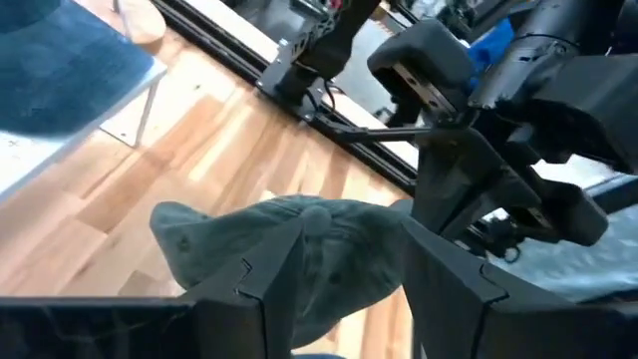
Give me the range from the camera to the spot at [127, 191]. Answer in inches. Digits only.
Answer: 15.5
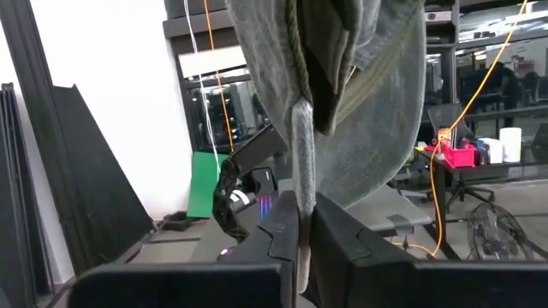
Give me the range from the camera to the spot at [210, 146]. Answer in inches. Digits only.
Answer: 153.2
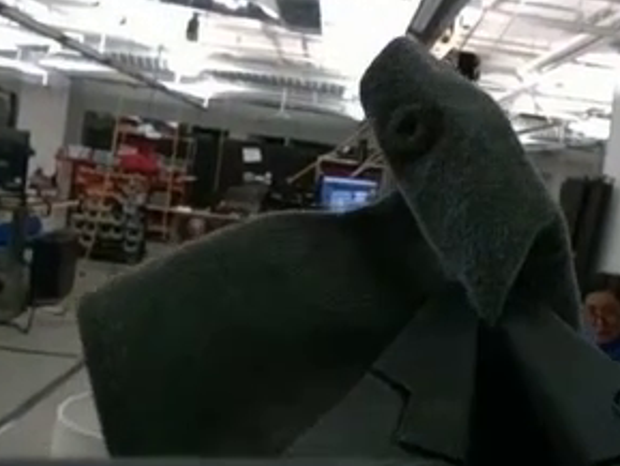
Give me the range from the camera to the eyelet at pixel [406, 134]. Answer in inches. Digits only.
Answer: 4.5
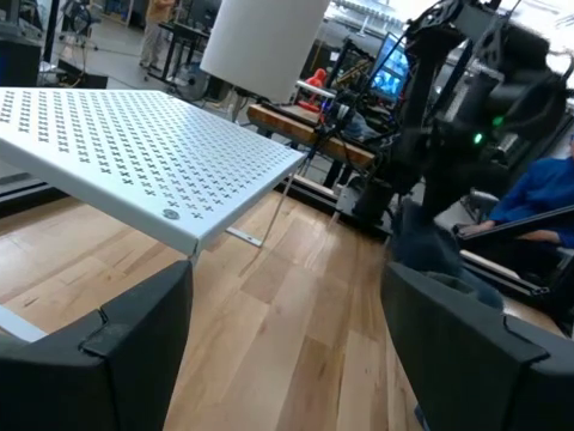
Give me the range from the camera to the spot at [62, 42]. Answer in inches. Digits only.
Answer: 146.8
